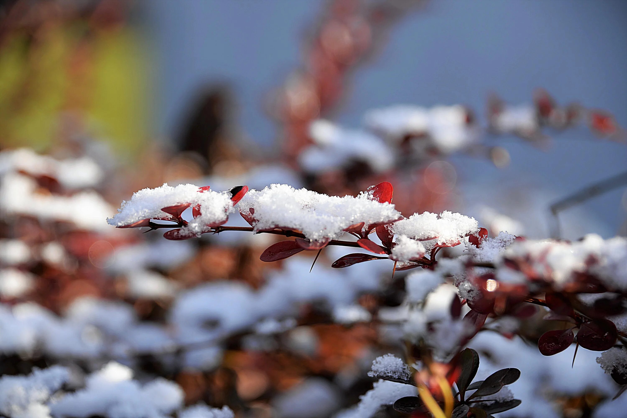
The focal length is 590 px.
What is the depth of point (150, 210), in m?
0.190
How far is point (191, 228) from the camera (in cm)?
18.9
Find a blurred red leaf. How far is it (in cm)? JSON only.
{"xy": [281, 250], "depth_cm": 19.6}
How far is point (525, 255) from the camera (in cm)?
17.6
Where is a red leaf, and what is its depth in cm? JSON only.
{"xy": [354, 259], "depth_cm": 19.6}
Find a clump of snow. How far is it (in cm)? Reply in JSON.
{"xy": [314, 210], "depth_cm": 19.8}
